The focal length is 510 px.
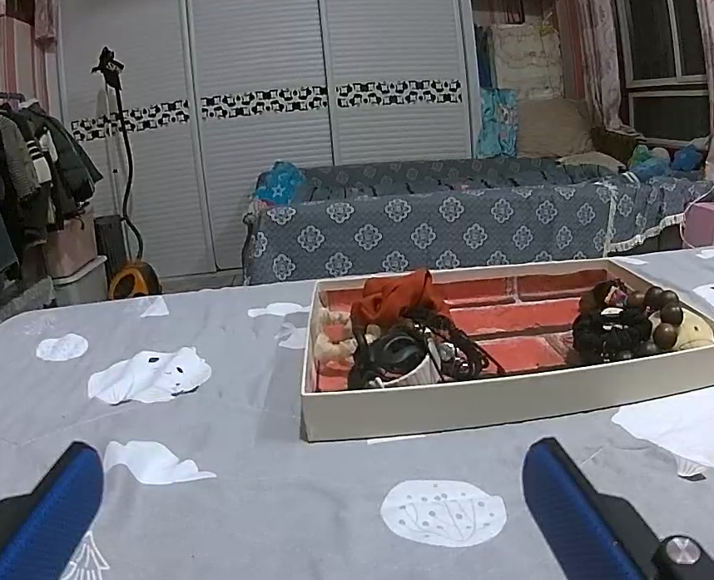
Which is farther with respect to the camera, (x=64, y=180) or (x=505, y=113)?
(x=505, y=113)

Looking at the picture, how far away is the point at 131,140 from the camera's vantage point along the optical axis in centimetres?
325.8

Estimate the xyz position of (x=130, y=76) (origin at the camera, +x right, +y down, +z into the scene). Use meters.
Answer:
(-1.566, -1.519, 3.128)

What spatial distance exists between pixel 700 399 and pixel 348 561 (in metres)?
0.271

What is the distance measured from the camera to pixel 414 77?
3.404 m

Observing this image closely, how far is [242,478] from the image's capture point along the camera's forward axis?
27.4 cm

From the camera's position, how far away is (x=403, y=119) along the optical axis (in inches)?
137.12

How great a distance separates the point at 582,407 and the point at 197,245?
3.467m

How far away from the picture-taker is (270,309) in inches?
21.74

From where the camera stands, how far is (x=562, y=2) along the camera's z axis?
133.99 inches

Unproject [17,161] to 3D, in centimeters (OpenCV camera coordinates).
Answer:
(-142.1, -55.1, 176.9)

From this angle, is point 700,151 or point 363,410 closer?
point 363,410

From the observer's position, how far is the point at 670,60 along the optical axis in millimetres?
2667

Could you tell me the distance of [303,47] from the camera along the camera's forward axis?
325.0cm

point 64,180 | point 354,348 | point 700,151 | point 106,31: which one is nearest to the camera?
point 354,348

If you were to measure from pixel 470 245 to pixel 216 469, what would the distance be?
1475mm

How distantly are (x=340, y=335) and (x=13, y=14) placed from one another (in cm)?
349.1

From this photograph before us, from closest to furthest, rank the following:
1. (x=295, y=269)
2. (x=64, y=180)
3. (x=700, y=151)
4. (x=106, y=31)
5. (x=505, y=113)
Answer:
1. (x=295, y=269)
2. (x=64, y=180)
3. (x=700, y=151)
4. (x=106, y=31)
5. (x=505, y=113)

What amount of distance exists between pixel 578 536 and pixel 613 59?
149.04 inches

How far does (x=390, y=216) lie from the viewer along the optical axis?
5.263ft

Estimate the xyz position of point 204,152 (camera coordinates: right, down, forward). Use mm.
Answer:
(-1049, -961, 3364)

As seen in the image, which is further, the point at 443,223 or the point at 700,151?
the point at 700,151

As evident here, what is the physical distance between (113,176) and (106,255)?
23.94 inches
